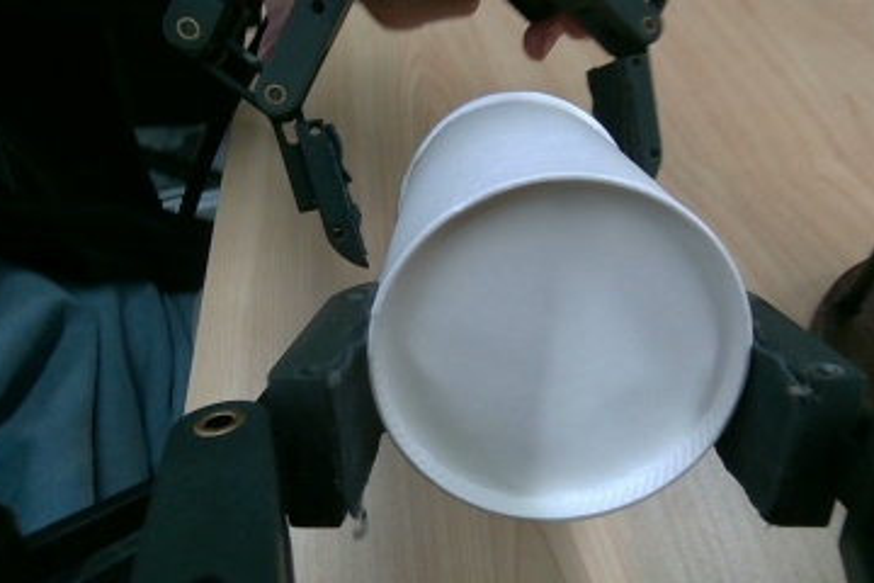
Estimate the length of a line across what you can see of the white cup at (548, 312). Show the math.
True size: about 5.2 cm
Opposite edges: (411, 457), (664, 191)
Size in the image = sqrt((664 - 411)^2 + (457 - 191)^2) = 367 px
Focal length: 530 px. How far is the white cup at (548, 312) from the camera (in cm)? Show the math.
Depth = focal length * true size / size in the image = 530 * 5.2 / 367 = 7.5 cm
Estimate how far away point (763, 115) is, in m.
0.285
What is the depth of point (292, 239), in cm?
26.9
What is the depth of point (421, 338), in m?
0.076
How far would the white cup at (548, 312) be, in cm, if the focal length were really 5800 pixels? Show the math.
Depth = focal length * true size / size in the image = 5800 * 5.2 / 367 = 82.2 cm
